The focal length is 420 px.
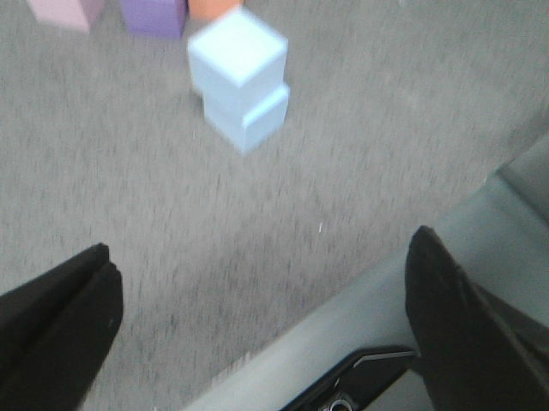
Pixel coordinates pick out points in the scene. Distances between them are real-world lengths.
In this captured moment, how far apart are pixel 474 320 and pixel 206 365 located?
0.31 metres

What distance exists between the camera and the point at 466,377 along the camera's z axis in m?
0.08

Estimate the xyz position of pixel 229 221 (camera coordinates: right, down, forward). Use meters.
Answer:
(-0.044, 0.033, 0.402)

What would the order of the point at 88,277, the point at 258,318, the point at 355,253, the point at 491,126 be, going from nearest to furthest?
the point at 88,277, the point at 258,318, the point at 355,253, the point at 491,126

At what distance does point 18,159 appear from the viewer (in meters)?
0.41

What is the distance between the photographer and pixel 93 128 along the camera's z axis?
1.414 ft

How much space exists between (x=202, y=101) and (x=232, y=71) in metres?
0.13

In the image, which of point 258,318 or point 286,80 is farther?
point 286,80

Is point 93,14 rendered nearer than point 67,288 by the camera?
No

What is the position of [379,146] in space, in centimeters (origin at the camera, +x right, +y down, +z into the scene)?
(11.2, -4.3, 45.1)

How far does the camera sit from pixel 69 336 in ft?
0.26

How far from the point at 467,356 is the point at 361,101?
0.42 meters

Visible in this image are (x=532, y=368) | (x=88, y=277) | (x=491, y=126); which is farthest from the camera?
(x=491, y=126)

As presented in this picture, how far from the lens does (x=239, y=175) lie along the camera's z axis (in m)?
0.42

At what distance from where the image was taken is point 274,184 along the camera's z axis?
1.386ft

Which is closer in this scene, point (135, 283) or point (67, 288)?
point (67, 288)

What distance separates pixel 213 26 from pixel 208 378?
28.9cm

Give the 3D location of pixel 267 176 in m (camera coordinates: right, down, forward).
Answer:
(-0.008, -0.010, 0.425)

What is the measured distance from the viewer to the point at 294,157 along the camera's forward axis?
437 mm

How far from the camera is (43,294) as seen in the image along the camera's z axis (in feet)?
0.24

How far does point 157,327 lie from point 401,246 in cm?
23.5

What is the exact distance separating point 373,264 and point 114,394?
0.25 metres

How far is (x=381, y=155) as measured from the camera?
44.7 cm
